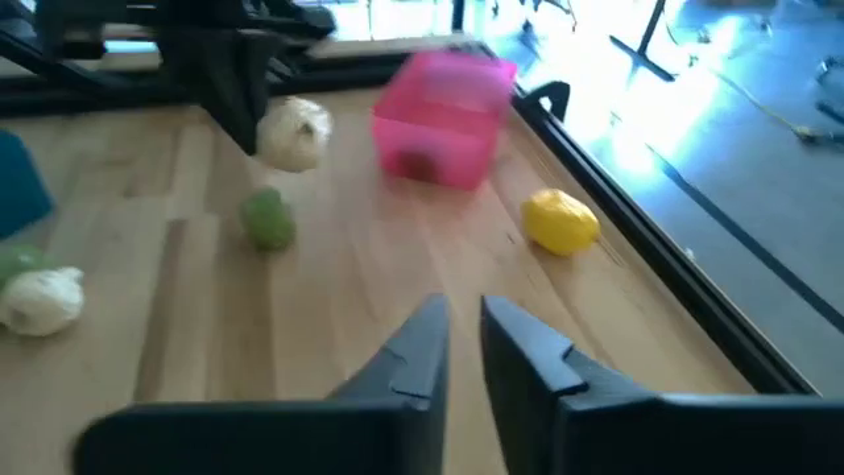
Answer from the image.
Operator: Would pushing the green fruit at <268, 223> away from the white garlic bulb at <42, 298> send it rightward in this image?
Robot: Yes.
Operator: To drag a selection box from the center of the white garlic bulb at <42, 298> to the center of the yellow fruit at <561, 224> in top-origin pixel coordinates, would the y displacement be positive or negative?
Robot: Negative.
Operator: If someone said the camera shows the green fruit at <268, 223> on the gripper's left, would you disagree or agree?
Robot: Agree.
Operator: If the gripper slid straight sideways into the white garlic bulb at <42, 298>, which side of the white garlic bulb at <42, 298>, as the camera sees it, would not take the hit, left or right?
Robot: Left.
